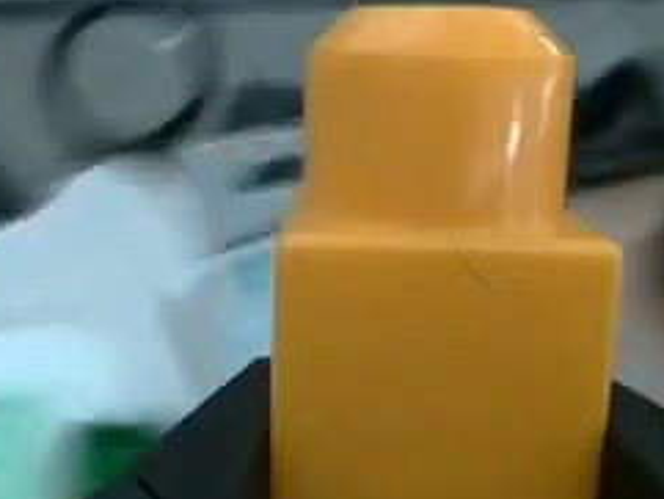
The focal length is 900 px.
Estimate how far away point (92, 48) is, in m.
1.658
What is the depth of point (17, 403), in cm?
29.8
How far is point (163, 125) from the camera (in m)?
1.598
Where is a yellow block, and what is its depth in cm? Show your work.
Location: (444, 277)
Edge pixels: (277, 314), (616, 324)
Size in pixels = sqrt((616 - 277)^2 + (324 - 314)^2) = 339 px
Physical size: about 3.1 cm
Depth = focal length * physical size / size in pixels = 900 * 3.1 / 339 = 8.2 cm
